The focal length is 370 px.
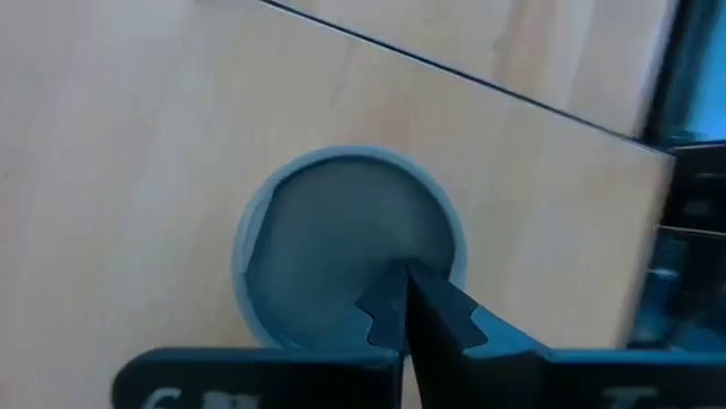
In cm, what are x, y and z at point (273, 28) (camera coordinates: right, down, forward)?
(-3.2, -6.2, 12.7)

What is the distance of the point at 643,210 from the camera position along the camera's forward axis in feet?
0.507

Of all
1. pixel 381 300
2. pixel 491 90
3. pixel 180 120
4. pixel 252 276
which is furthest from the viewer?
pixel 180 120

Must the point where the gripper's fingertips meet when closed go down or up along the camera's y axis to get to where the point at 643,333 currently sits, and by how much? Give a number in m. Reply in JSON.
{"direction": "down", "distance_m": 0.048}

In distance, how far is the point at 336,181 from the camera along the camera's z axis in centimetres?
11.9

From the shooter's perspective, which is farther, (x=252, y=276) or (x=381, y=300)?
(x=252, y=276)

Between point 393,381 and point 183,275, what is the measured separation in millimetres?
109

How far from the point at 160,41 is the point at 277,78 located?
0.075m

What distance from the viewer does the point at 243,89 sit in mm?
125

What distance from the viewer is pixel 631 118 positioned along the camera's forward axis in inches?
7.90

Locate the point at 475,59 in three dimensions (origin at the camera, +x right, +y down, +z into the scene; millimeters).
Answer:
(55, -75, 185)

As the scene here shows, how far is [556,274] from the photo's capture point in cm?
14.9

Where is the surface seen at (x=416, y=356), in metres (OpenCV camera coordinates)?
(0.012, 0.035, 0.086)

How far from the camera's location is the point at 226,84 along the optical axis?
12.4cm

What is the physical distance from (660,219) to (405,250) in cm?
15.2

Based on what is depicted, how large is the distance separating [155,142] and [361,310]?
139mm

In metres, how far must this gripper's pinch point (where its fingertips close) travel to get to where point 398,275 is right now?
0.018

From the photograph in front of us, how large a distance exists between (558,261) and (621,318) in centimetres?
4.0

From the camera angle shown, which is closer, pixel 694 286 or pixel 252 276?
pixel 252 276

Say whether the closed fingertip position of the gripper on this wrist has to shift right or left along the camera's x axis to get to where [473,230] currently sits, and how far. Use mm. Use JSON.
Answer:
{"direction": "right", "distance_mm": 31}

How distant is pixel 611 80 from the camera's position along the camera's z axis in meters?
0.198

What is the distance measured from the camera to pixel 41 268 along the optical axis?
0.156 m

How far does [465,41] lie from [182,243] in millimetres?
159

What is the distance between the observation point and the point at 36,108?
15.4 centimetres

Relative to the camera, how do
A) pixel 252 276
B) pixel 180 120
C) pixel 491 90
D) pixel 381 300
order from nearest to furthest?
pixel 381 300 → pixel 252 276 → pixel 491 90 → pixel 180 120

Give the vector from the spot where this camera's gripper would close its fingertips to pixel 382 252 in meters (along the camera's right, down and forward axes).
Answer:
(-0.005, -0.005, 0.009)

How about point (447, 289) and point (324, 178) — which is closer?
point (447, 289)
